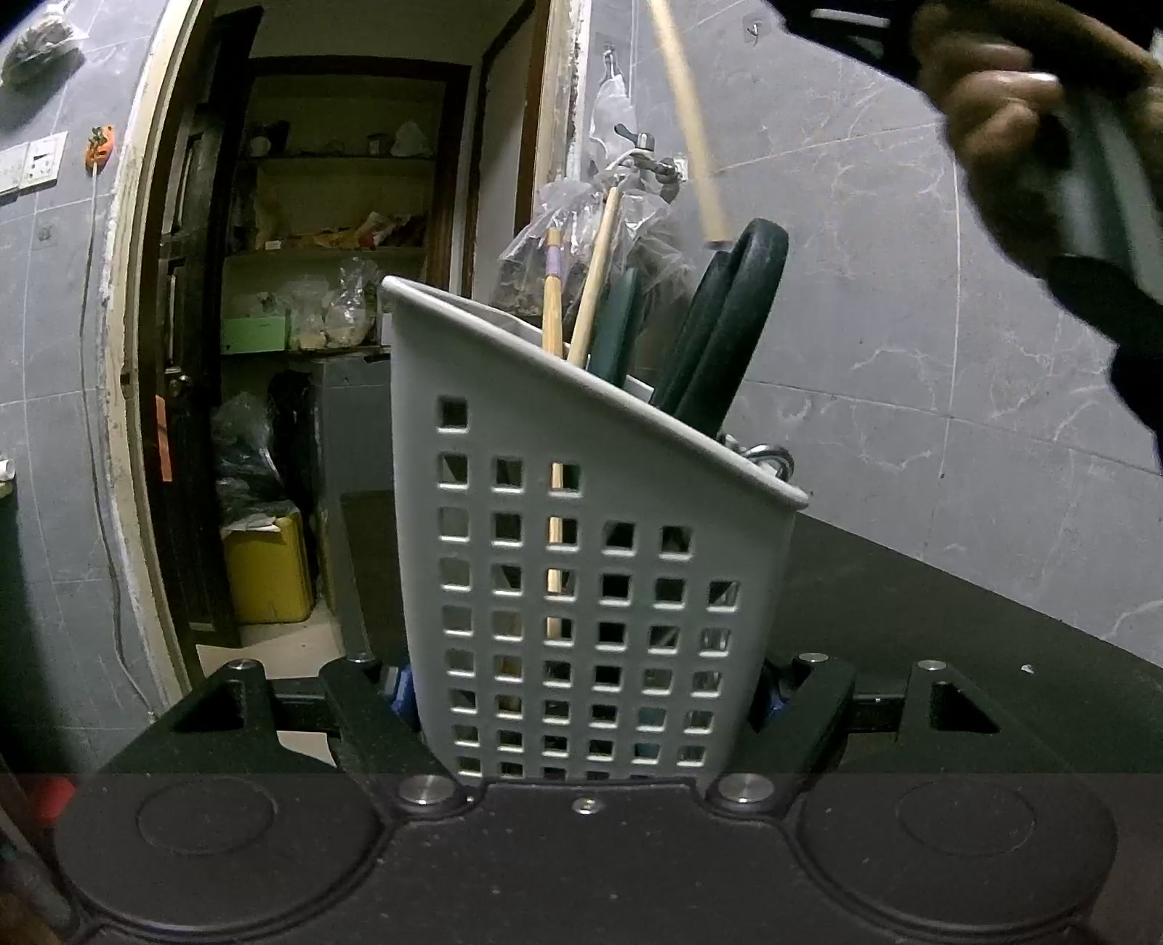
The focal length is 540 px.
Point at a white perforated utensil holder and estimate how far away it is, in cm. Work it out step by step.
Location: (608, 651)
Opposite edges: (397, 529), (791, 531)
Span in the image = sqrt((791 - 397)^2 + (531 - 529)^2) = 394 px
Physical span ≈ 6.9 cm
Depth = focal length * physical span / span in the image = 540 * 6.9 / 394 = 9.5 cm
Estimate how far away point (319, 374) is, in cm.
112.2
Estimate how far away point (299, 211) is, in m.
1.61
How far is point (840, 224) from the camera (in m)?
0.50
